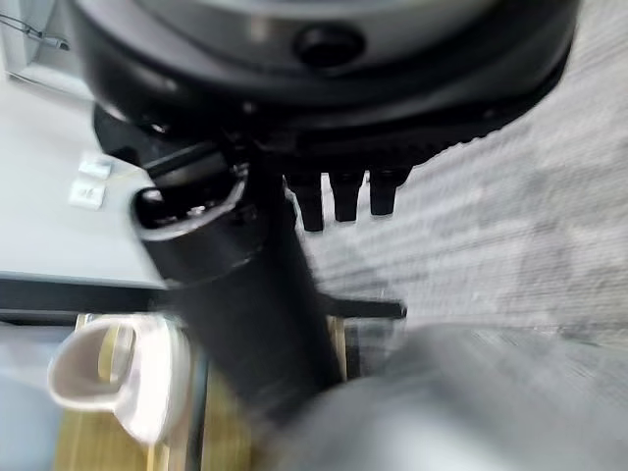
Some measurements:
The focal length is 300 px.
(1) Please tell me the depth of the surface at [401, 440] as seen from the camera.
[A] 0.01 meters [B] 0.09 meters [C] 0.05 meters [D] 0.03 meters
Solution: [B] 0.09 meters
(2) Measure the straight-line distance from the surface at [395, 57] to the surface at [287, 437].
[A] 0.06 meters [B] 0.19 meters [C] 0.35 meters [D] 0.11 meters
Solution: [D] 0.11 meters
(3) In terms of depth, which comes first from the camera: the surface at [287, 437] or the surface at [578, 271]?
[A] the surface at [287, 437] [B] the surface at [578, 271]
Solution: [A] the surface at [287, 437]
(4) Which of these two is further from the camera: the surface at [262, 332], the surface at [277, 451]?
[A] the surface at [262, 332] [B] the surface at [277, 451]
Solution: [B] the surface at [277, 451]
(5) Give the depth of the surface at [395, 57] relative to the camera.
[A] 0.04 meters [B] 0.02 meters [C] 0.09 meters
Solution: [A] 0.04 meters
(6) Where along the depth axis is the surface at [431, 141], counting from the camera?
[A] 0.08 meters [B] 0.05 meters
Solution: [B] 0.05 meters
